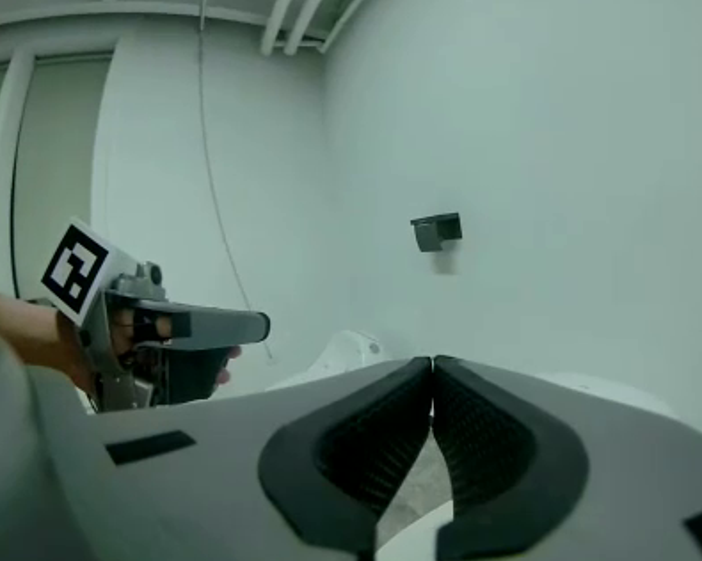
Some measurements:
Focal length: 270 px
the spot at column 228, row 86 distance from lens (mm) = 1593
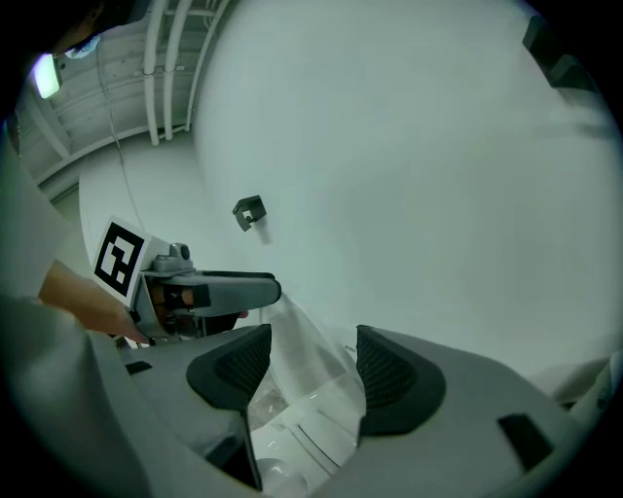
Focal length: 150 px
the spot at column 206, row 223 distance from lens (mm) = 1441
